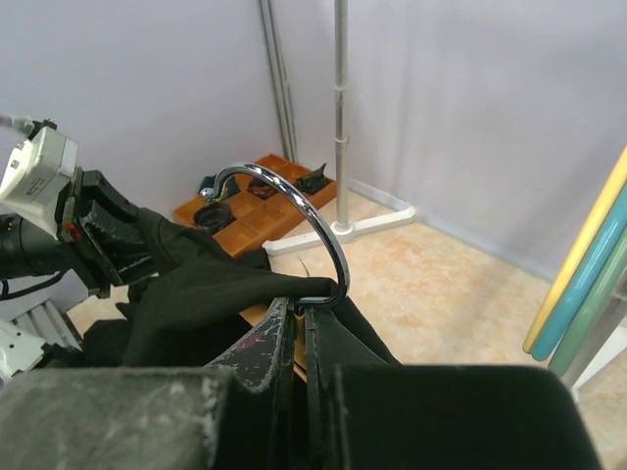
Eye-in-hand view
- At what distance from the camera does point column 606, row 294 appear? A rough figure will do.
- 253 mm
- Camera-to-point column 483, row 124 range? A rough figure will do.
- 725 mm
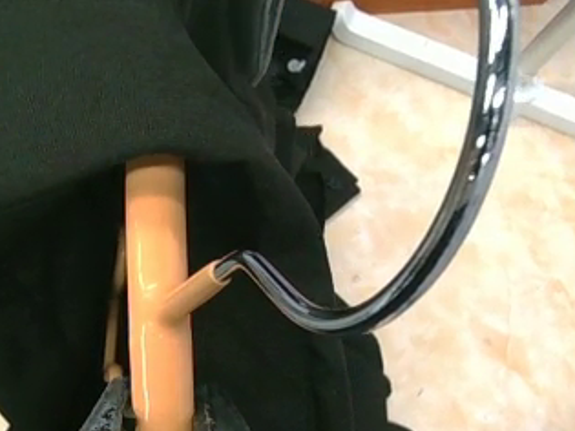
- At what distance from the camera does point column 99, row 179 appear? A rough figure will do.
- 133 mm
- Camera-to-point column 205, row 123 range? A rough figure will do.
- 134 mm
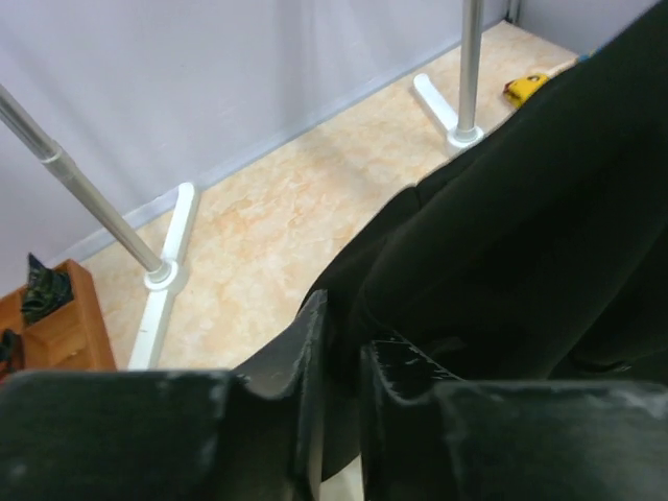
- At what distance from the camera does point column 396, row 263 appear? A rough figure will do.
- 118 mm
- Camera-to-point column 422, row 115 range? A rough figure will do.
- 719 mm
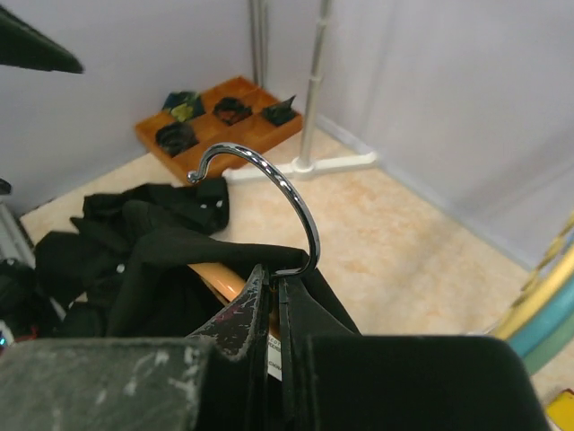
- At what distance from the camera does point column 239, row 136 appear? A rough figure will do.
- 884 mm
- Camera-to-point column 104, row 16 range? A rough figure will do.
- 685 mm
